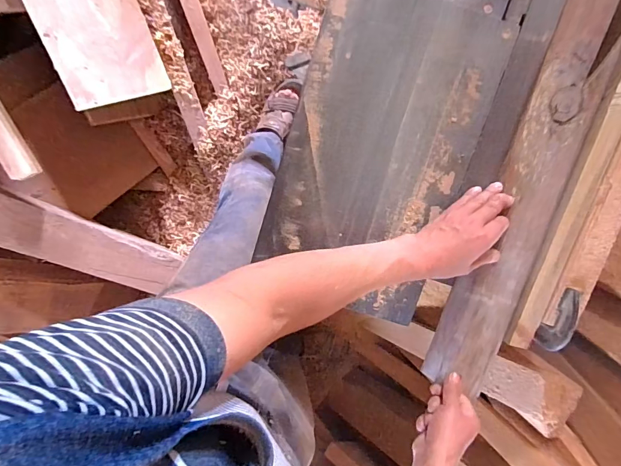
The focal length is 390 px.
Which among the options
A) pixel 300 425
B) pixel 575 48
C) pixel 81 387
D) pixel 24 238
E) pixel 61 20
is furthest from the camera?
pixel 24 238

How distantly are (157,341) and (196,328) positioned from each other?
29 millimetres

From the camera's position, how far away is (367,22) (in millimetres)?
539

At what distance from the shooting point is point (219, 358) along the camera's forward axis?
0.269 m

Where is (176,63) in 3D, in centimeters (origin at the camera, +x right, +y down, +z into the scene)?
(-32.7, -42.1, 100.3)

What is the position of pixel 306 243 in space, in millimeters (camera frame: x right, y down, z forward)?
(-3, 16, 586)

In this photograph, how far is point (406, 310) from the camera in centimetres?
59.0

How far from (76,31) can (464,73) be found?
0.814 metres

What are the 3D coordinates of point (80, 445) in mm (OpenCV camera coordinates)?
(-100, 94, 177)

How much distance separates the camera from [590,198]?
1.652 ft

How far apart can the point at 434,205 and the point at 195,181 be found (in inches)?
31.58

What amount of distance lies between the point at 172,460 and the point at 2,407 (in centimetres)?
12.1

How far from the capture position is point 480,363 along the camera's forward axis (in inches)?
22.02

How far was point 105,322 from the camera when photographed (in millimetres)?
238

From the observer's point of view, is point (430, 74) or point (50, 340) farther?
point (430, 74)

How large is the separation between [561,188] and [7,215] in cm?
110.0

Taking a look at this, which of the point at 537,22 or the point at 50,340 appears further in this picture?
the point at 537,22

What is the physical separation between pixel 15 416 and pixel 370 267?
318 millimetres

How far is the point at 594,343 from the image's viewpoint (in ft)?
2.190

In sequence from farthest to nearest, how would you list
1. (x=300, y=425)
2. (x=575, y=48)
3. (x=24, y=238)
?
1. (x=24, y=238)
2. (x=300, y=425)
3. (x=575, y=48)

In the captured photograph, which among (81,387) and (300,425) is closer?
(81,387)

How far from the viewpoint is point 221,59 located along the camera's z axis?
41.53 inches

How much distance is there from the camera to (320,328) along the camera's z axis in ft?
4.051
